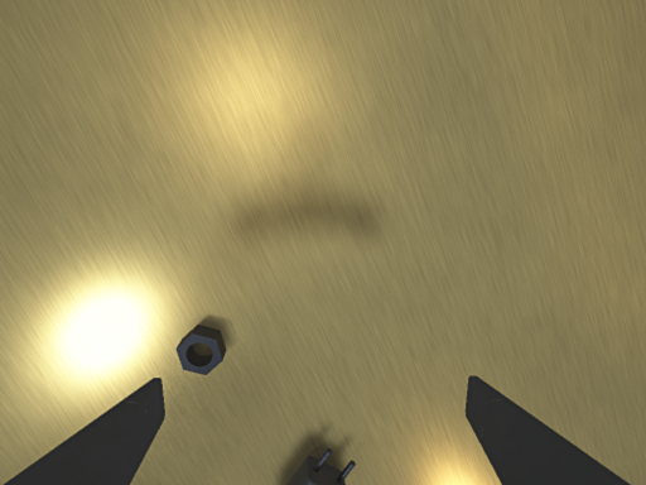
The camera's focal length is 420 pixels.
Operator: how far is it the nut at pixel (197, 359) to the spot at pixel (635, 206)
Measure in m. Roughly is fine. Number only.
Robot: 0.29
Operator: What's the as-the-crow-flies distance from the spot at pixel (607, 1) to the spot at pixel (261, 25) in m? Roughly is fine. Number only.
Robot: 0.19
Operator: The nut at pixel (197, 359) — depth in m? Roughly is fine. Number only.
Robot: 0.27
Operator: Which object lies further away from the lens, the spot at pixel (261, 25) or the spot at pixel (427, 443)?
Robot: spot at pixel (427, 443)
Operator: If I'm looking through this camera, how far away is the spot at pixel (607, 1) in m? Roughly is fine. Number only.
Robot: 0.23
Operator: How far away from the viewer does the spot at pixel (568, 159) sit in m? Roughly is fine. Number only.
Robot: 0.25
